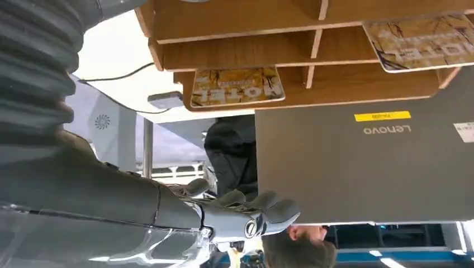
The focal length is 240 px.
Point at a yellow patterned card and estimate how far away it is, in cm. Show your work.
Pixel: (236, 86)
Opposite edges: (193, 89), (281, 85)
Apparent size = √((281 − 193)² + (89 − 85)²) = 88 px
Actual size ≈ 5.3 cm
Depth = focal length × actual size ÷ apparent size = 240 × 5.3 ÷ 88 = 14.5 cm
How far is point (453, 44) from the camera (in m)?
0.13
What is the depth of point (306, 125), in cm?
33.7
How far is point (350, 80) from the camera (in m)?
0.18
